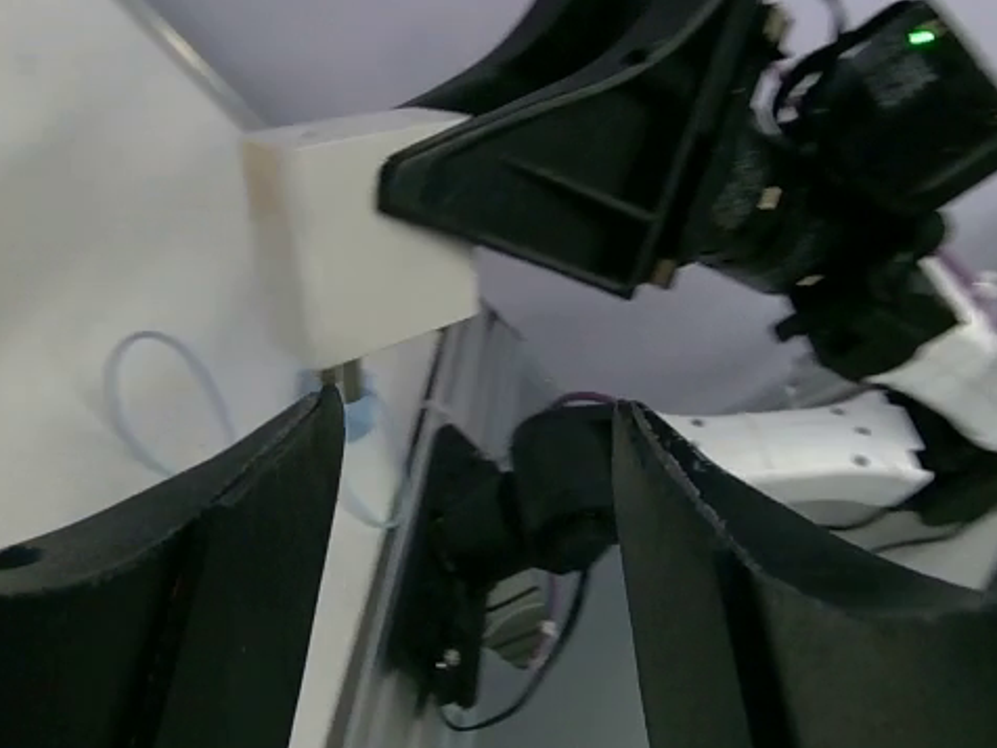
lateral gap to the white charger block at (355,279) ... left by 3.2 centimeters
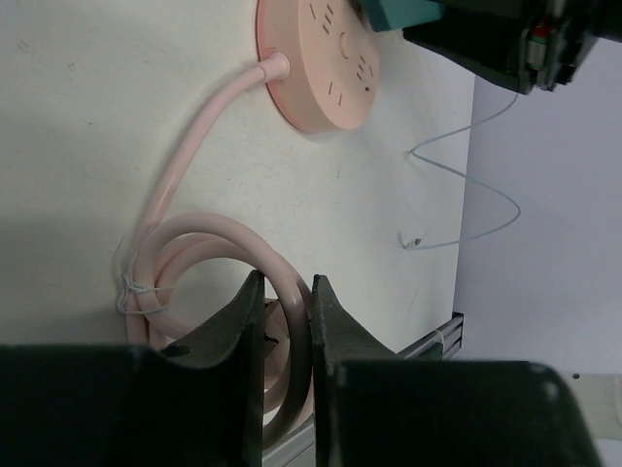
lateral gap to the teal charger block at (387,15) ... right by 5.0 centimeters
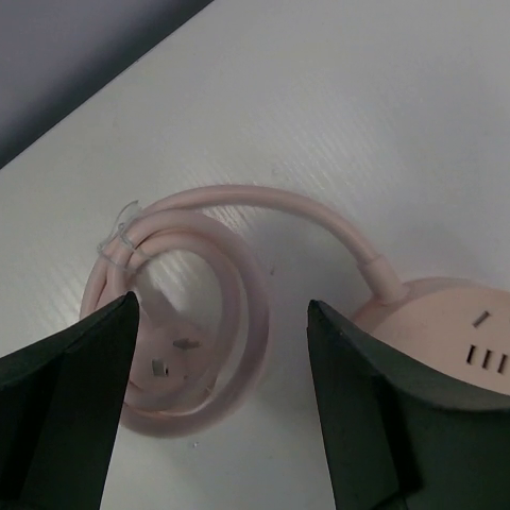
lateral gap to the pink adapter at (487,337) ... right by 10.5 centimeters
